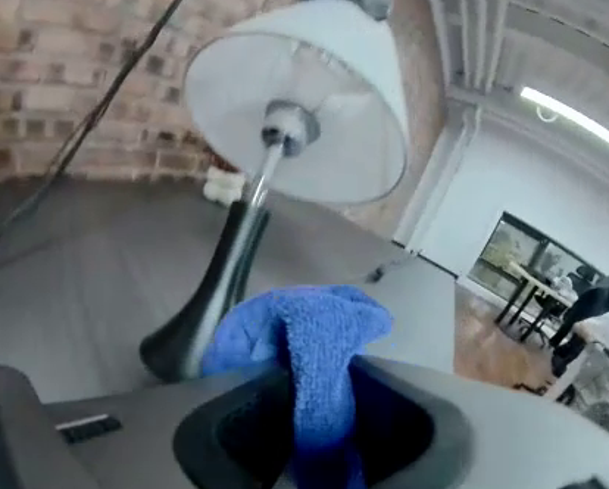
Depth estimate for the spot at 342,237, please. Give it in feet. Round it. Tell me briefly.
2 feet or so.
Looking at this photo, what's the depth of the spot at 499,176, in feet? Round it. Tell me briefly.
Looks like 8 feet.
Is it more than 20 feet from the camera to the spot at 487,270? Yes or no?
no
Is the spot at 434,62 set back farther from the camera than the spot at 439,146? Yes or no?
no
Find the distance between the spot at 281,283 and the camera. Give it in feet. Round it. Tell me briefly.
Close to 1 foot.
